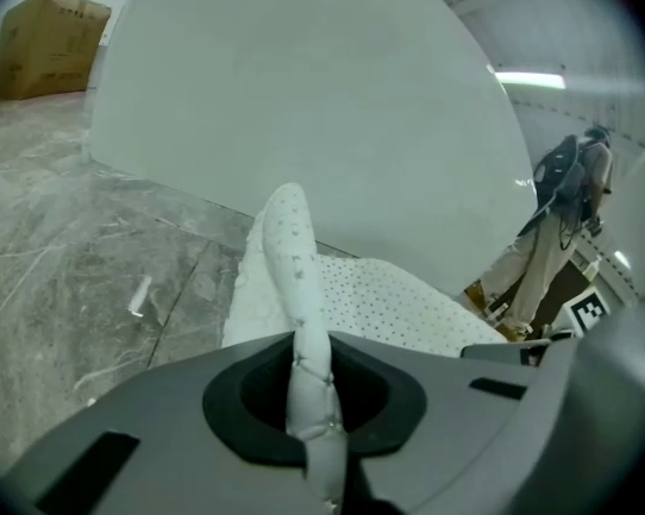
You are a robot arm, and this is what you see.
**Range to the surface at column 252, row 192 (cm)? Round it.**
29 centimetres

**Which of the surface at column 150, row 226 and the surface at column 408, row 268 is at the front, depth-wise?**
The surface at column 150, row 226

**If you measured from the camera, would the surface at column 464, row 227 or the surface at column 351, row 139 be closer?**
The surface at column 351, row 139

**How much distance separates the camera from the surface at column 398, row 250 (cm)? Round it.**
45 centimetres

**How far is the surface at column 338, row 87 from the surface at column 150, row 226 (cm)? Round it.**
33 centimetres

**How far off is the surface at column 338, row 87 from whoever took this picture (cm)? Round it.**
20 centimetres

